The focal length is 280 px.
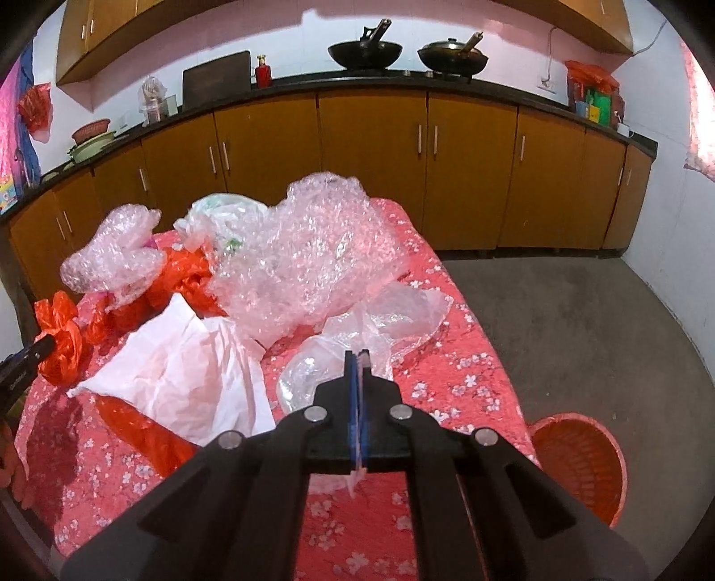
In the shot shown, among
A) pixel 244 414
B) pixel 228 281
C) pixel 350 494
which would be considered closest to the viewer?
pixel 350 494

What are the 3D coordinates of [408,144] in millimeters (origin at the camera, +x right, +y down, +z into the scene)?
(187, -521, 861)

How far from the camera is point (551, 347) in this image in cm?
76.8

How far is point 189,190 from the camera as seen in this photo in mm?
905

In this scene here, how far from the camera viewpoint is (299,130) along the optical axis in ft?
2.670

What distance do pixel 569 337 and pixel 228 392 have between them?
109.5 cm

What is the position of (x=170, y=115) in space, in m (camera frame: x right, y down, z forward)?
(-0.987, -0.944, 0.983)

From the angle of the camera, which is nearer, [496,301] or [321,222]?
[321,222]

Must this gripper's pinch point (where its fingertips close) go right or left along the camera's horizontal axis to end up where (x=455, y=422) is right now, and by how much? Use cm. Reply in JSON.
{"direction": "right", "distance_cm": 6.3}

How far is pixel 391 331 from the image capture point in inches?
6.54

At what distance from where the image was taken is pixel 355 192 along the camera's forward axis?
9.63 inches

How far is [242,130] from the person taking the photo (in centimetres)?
79.1

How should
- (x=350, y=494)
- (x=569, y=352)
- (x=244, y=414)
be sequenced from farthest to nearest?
1. (x=569, y=352)
2. (x=244, y=414)
3. (x=350, y=494)

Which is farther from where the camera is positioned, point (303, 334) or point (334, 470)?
point (303, 334)

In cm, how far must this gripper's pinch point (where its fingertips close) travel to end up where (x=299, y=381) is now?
3.1

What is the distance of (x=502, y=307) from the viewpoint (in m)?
0.946

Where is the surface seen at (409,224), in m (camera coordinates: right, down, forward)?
(0.076, -0.095, 0.376)

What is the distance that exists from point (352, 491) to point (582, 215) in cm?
154.9

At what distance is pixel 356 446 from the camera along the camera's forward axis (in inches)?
2.77

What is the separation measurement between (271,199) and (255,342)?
2.945ft

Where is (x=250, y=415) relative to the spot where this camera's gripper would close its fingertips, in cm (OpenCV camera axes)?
(-6.6, 4.0, 1.9)

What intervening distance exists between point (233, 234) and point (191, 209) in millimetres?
73

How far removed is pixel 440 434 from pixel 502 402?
0.127m

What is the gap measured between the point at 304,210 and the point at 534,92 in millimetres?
1831

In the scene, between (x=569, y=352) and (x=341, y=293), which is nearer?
(x=341, y=293)

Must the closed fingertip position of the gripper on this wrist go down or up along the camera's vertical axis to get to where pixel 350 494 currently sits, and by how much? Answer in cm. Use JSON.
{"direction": "down", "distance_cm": 7.7}

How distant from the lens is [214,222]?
0.228 m
